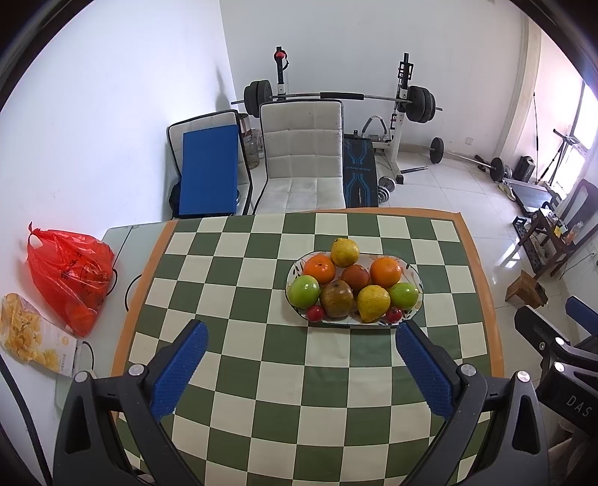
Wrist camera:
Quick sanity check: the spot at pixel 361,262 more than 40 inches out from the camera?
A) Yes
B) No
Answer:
B) No
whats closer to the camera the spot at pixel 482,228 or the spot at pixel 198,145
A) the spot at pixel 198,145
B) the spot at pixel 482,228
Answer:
A) the spot at pixel 198,145
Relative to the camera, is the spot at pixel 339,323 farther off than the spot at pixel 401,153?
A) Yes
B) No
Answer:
B) No
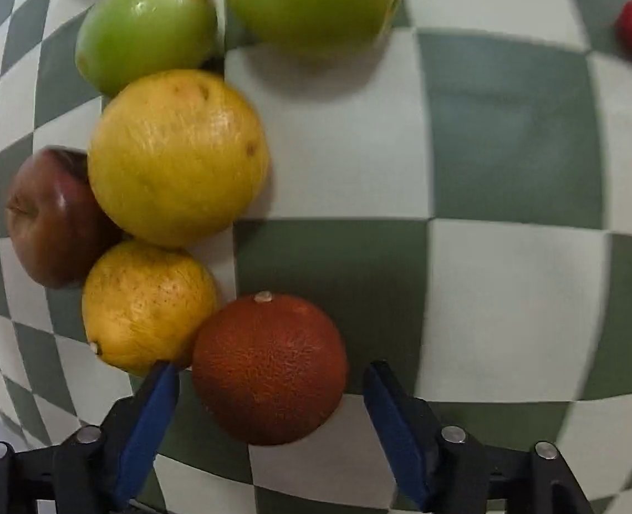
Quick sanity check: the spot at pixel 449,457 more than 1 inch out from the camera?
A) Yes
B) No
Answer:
A) Yes
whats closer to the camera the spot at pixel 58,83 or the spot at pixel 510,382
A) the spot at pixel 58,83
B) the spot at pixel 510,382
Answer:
B) the spot at pixel 510,382
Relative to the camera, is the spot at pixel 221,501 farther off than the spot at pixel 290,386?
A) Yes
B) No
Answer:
A) Yes
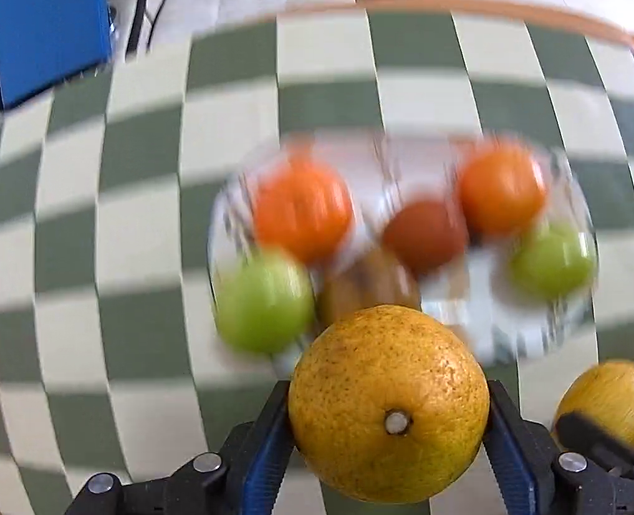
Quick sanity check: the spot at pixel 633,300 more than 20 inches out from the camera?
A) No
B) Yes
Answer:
A) No
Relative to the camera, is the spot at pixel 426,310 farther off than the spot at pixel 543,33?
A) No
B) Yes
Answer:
A) No
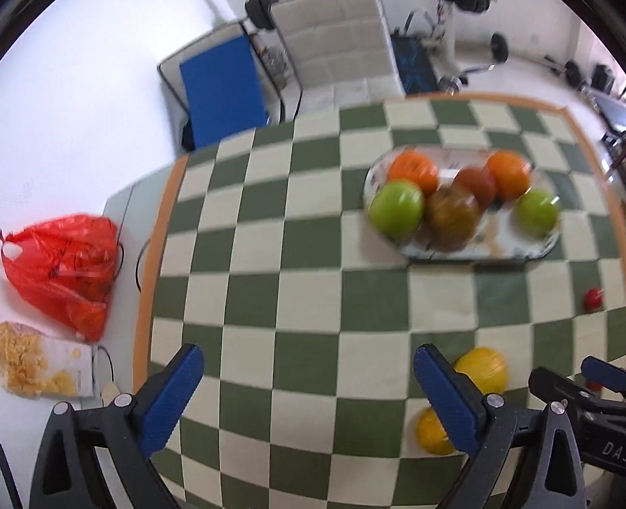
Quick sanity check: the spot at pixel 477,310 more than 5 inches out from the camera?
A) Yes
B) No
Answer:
A) Yes
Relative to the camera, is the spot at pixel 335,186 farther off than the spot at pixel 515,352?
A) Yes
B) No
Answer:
A) Yes
